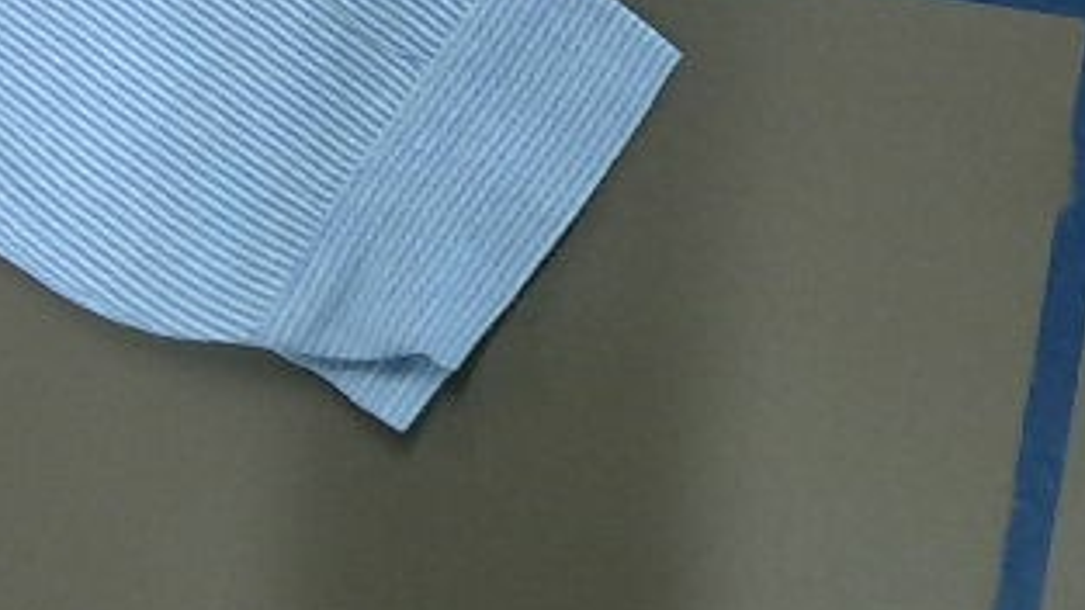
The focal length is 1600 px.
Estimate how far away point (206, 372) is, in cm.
35.8
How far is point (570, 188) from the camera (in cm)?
34.6
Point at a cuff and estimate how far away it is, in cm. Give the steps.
Location: (545, 77)
Edge pixels: (388, 135), (549, 249)
Size in the image = sqrt((549 - 388)**2 + (249 - 135)**2) = 197 px
True size ~ 4.3 cm
Depth = focal length * true size / size in the image = 1600 * 4.3 / 197 = 34.9 cm
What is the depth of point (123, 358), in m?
0.36
